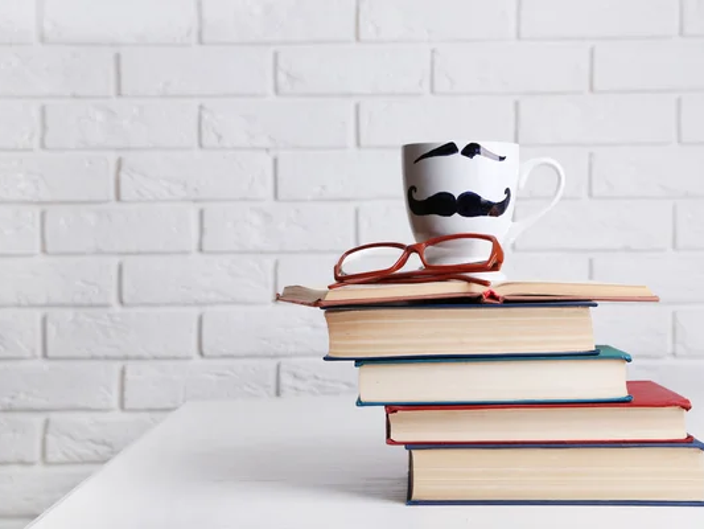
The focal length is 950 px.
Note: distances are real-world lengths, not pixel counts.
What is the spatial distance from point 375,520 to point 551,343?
0.17m

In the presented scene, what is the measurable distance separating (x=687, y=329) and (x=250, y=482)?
0.93m

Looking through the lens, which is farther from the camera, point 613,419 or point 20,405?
point 20,405

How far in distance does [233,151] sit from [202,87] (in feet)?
0.36

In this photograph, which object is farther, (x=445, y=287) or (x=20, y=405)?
(x=20, y=405)

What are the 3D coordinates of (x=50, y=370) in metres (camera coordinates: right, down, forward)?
(-0.47, 0.17, 1.49)

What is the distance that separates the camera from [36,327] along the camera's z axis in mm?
1488

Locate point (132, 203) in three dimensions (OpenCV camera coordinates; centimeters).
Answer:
(-34, -9, 147)

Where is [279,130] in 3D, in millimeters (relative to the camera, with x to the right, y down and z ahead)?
(-112, -206, 1468)

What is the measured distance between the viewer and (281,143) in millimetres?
1468

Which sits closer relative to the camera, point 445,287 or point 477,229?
point 445,287

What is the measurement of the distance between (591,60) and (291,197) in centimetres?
50

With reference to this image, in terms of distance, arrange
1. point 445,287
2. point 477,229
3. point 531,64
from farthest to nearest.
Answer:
point 531,64 > point 477,229 > point 445,287

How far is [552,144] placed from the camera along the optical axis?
1.46 m

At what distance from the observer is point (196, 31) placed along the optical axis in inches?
58.0

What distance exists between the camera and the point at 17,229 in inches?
58.5

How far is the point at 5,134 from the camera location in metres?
1.49

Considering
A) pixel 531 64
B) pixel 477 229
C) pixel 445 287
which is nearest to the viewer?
pixel 445 287

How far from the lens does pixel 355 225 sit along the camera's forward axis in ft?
4.81

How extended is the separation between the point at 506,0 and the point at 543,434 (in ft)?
3.08

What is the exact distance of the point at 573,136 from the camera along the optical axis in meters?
1.46

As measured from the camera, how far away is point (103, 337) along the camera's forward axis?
1.48 meters

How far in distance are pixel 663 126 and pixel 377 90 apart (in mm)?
442
